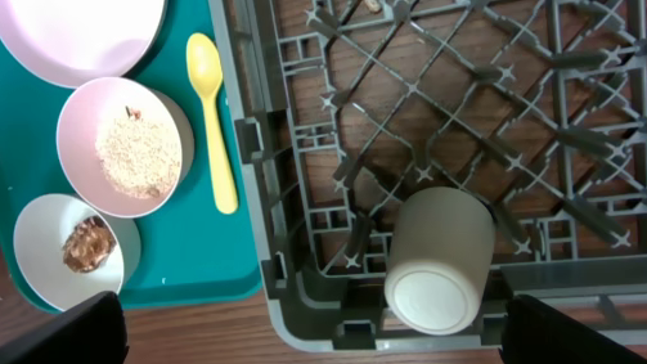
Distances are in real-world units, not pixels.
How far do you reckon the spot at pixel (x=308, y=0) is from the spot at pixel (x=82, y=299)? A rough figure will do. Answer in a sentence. The spot at pixel (x=82, y=299) lies at a distance from the spot at pixel (x=308, y=0) of about 14 inches.
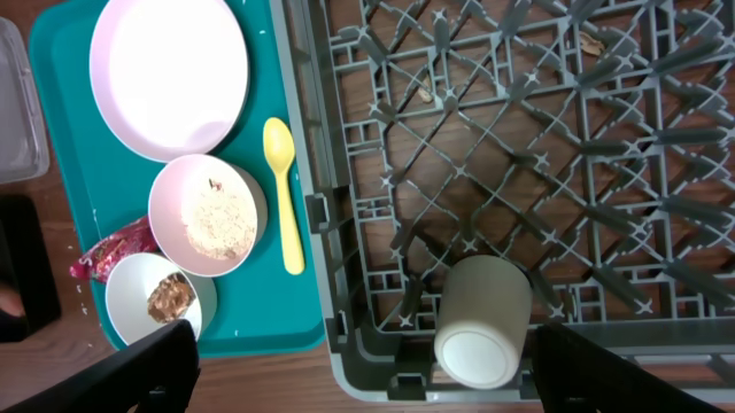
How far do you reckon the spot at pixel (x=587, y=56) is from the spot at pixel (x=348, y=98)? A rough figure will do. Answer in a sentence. The spot at pixel (x=348, y=98) lies at a distance from the spot at pixel (x=587, y=56) of about 8 inches.
